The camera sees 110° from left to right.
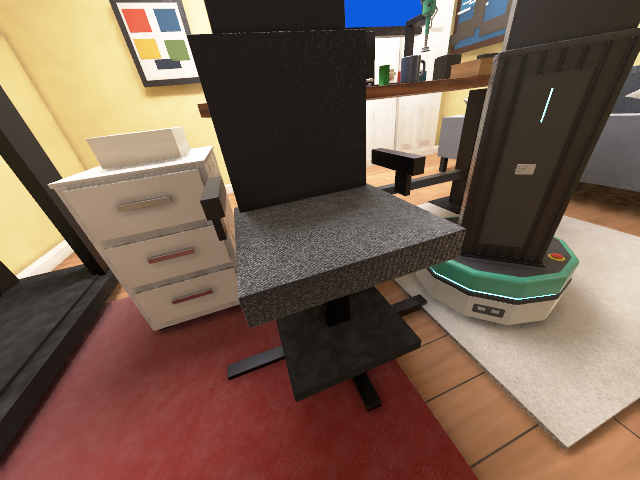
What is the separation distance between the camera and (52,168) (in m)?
1.13

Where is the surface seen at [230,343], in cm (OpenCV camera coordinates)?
(-37.2, 43.1, 94.6)

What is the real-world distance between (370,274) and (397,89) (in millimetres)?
842

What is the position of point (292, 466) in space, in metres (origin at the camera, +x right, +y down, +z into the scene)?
(-0.072, 0.596, 0.598)

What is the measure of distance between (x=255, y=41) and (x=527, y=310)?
1235 mm

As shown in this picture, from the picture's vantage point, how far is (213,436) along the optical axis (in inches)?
26.50

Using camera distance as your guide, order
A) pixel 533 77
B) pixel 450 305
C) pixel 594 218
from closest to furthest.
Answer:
pixel 533 77 → pixel 450 305 → pixel 594 218

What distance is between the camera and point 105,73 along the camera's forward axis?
2.20 m

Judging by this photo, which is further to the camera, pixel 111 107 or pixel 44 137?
pixel 111 107

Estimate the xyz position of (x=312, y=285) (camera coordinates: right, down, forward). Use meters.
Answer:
(-0.015, 0.090, 0.448)

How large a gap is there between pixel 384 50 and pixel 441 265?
3090 mm

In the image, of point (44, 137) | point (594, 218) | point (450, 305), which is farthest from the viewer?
point (44, 137)

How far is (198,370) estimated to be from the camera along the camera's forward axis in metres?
0.86

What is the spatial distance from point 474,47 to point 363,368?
3.96 metres

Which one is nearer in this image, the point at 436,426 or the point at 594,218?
the point at 436,426

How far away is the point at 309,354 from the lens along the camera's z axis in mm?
751

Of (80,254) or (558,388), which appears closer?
(558,388)

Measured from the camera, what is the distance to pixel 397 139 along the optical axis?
11.218 feet

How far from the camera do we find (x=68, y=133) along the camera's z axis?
2.30 m

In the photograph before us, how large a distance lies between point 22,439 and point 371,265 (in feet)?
4.00

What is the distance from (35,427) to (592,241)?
8.529ft

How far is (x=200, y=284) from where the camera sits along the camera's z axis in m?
0.97

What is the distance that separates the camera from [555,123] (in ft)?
2.10
